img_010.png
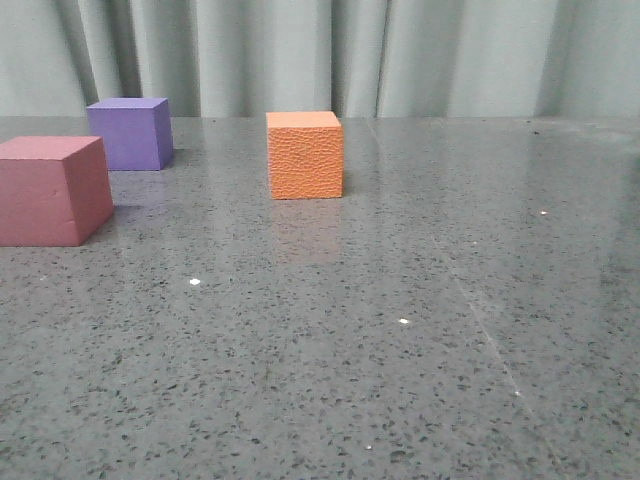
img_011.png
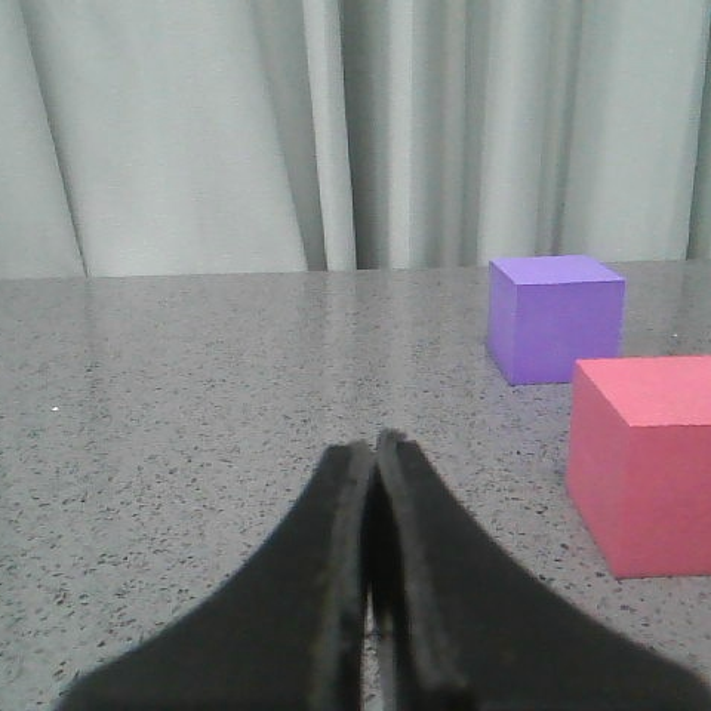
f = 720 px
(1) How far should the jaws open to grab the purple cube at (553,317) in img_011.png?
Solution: 8.1 centimetres
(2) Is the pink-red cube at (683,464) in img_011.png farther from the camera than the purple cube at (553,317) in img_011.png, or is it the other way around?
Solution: the purple cube
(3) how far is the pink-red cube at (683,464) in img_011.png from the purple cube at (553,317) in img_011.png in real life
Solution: 16.6 centimetres
